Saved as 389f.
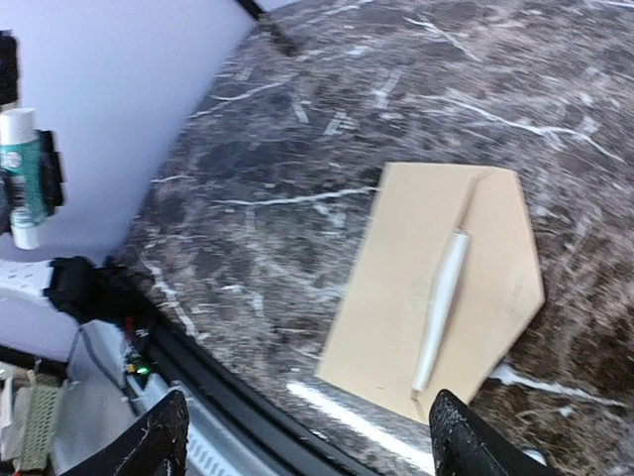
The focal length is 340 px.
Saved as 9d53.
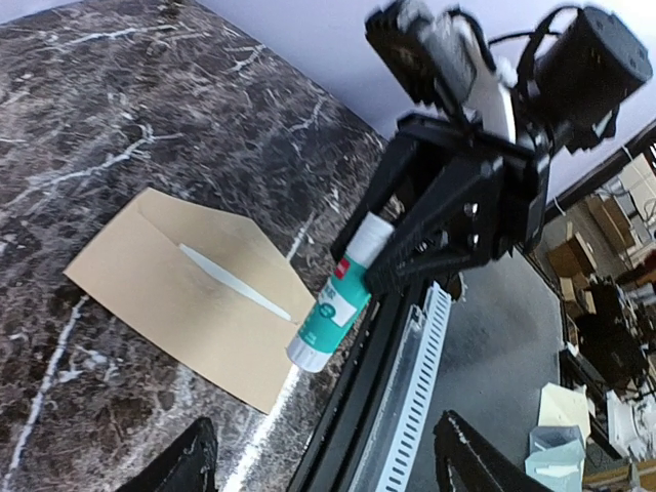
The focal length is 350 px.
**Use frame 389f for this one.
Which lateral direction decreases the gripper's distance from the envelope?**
Right.

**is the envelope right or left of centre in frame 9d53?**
Left.

